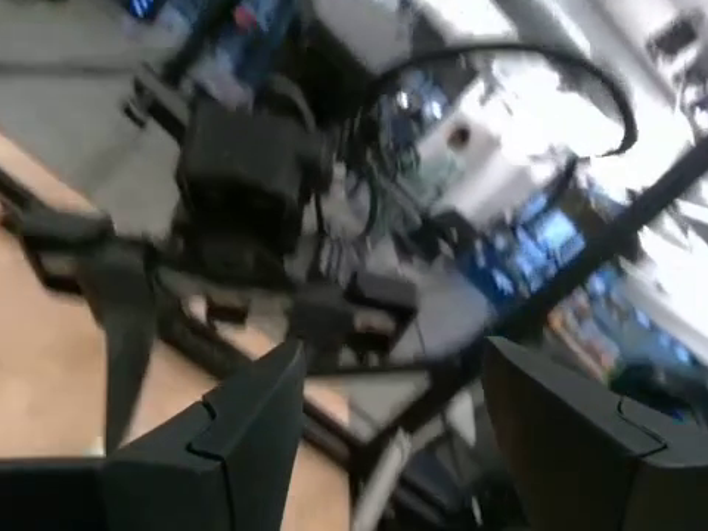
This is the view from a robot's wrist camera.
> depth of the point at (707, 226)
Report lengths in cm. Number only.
384.1
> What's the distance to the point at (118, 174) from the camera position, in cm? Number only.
268.2
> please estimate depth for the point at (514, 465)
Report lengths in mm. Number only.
89
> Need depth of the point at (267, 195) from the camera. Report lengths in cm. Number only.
19.3
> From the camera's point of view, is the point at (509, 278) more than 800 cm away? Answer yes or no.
No.
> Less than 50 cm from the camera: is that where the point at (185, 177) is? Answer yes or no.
Yes.
